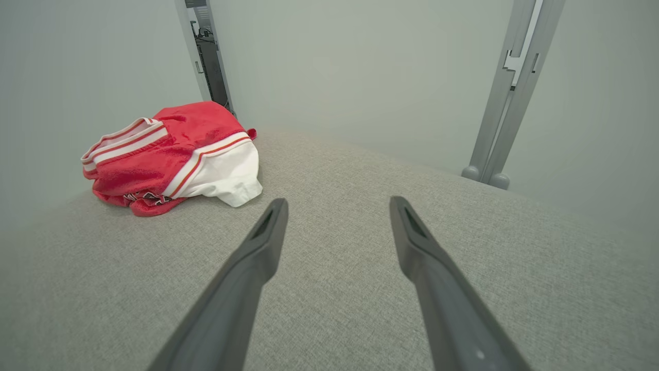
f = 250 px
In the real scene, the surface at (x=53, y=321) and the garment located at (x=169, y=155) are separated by 18.5 centimetres, point to point.
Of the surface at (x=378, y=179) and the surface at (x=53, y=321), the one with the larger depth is the surface at (x=378, y=179).
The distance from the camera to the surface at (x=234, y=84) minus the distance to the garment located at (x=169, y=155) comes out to 75.5 centimetres.
